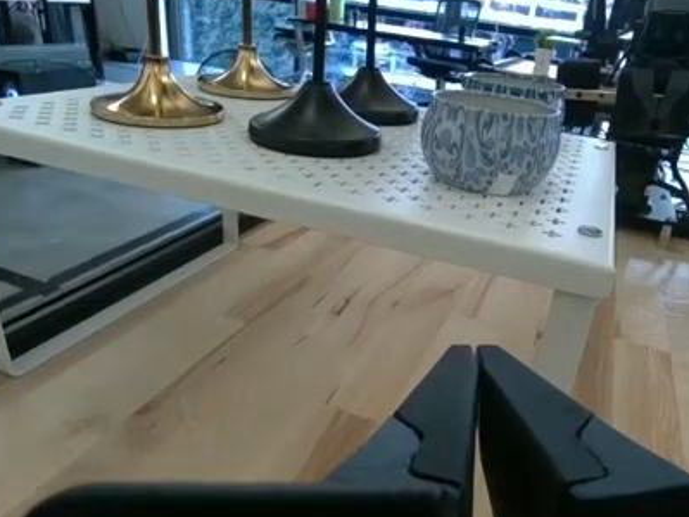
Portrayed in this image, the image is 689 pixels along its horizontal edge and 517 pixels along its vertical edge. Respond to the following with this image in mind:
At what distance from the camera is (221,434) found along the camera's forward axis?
323 millimetres

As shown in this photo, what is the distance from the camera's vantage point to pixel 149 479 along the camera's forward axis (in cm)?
29.4

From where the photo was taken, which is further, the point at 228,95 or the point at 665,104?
the point at 665,104

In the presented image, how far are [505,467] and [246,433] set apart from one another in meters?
0.266

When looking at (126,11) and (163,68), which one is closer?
(163,68)

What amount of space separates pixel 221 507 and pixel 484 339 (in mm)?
403

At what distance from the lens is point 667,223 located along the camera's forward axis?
63.9 centimetres

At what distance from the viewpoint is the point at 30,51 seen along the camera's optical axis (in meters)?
4.075

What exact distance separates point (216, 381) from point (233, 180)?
170 mm

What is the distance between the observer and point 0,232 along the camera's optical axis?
2.676 metres

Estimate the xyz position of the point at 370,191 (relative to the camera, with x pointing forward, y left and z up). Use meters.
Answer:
(0.240, -0.012, 0.029)

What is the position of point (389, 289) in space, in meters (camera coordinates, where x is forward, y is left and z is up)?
(0.483, -0.040, -0.027)

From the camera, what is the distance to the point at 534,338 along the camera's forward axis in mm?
424

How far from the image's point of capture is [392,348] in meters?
0.405

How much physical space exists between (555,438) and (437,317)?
15.15 inches

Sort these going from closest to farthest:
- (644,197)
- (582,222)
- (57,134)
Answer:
(582,222), (57,134), (644,197)

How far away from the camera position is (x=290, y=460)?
0.307 metres

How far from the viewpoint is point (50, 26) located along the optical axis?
4512mm

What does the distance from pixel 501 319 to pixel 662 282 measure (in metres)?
0.208

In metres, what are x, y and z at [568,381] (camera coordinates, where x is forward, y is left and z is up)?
(0.195, -0.082, -0.045)

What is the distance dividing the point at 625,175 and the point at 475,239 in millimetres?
559

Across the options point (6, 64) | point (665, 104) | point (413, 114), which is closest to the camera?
point (413, 114)

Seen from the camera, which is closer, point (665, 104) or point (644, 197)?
point (665, 104)
